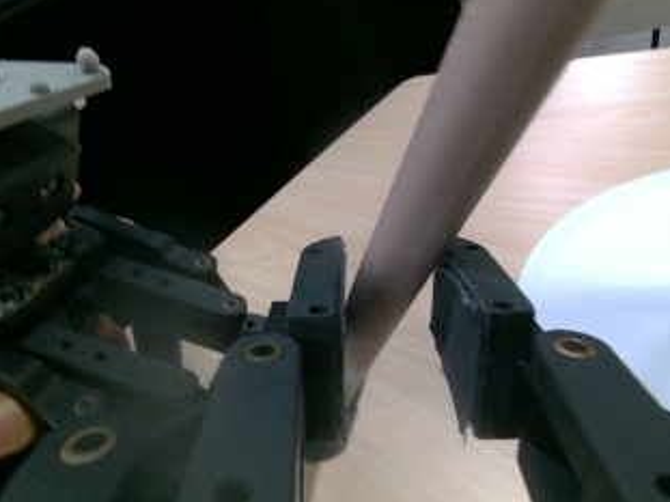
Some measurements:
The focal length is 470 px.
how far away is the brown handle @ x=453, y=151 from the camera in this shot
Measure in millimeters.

Somewhere near 72 millimeters.

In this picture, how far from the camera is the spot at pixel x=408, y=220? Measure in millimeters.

Around 83 millimeters.

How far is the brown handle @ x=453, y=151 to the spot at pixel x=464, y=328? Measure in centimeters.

Looks like 3.1 centimeters.

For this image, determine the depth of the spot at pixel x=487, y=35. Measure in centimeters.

Its depth is about 6.1 centimeters.

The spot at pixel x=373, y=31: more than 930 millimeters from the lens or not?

Yes

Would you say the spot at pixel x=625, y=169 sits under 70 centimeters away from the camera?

Yes

